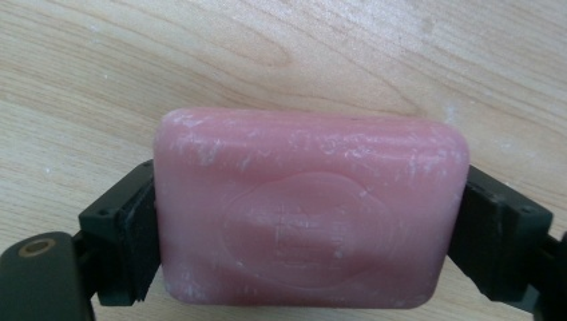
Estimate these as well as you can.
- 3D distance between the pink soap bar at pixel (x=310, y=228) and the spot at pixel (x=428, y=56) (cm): 7.1
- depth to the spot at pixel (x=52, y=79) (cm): 9.1
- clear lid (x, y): no clear lid in view
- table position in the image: (x=268, y=60)
